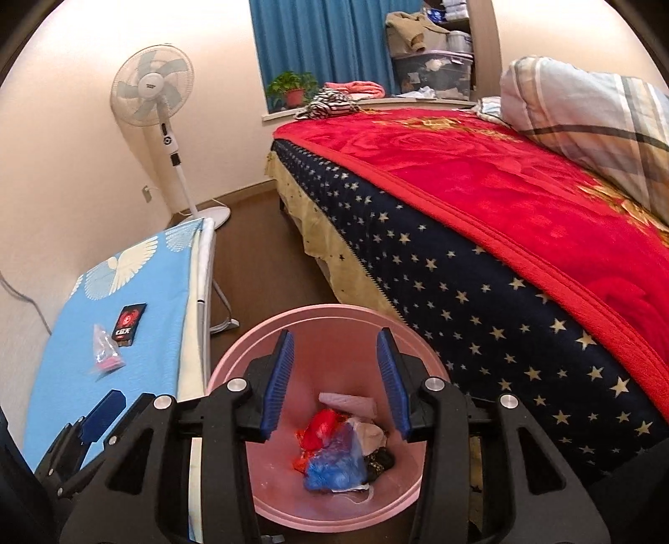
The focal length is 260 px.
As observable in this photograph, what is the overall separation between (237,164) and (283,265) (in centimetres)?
87.9

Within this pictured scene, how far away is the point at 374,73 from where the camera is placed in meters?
1.827

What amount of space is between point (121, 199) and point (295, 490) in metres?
1.217

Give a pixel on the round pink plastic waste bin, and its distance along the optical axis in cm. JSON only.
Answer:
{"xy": [317, 493], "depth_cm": 27.3}

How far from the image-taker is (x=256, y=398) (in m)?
0.075

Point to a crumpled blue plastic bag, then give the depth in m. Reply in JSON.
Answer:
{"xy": [334, 465], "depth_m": 0.301}

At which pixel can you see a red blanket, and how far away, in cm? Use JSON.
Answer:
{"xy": [480, 188], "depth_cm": 21.1}

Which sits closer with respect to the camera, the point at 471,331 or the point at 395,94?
the point at 471,331

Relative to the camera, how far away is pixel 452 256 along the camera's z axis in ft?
0.600

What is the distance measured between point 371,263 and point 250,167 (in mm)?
1453

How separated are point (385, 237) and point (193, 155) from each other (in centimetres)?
150.8

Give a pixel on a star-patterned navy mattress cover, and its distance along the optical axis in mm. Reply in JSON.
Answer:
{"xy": [460, 301], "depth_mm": 183}

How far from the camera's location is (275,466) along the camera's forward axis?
29.9 cm

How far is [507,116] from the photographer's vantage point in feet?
1.838

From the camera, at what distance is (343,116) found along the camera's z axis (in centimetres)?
85.9

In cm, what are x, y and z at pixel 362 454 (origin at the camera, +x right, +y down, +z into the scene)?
(4.0, 26.1, 30.7)

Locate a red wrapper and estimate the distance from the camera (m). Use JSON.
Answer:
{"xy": [319, 426], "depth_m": 0.372}

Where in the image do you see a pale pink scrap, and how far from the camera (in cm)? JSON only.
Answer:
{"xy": [346, 404], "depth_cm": 38.4}

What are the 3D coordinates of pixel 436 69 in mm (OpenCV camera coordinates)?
(825, -1658, 1454)

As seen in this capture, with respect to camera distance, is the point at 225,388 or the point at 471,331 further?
the point at 471,331

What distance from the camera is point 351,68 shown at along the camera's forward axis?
173.2cm

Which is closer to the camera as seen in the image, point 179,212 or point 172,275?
point 172,275

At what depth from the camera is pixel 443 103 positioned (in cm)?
160.5
